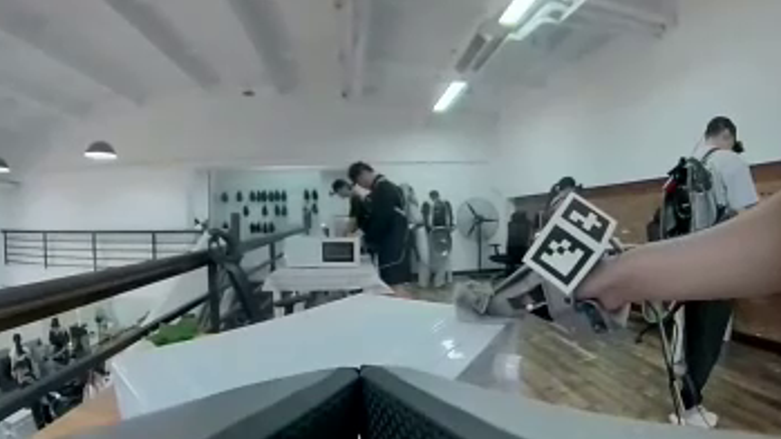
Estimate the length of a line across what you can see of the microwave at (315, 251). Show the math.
True size ≈ 62.5 cm
Edge pixels: (285, 251), (359, 251)
Apparent size = 359 − 285 = 74 px
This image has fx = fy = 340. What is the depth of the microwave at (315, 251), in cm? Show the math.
Distance = focal length × true size ÷ apparent size = 340 × 62.5 ÷ 74 = 287.2 cm
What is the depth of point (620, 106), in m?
3.27
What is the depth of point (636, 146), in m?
3.08
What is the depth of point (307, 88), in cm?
601.6
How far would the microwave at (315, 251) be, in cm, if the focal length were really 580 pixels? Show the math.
Distance = focal length × true size ÷ apparent size = 580 × 62.5 ÷ 74 = 489.9 cm
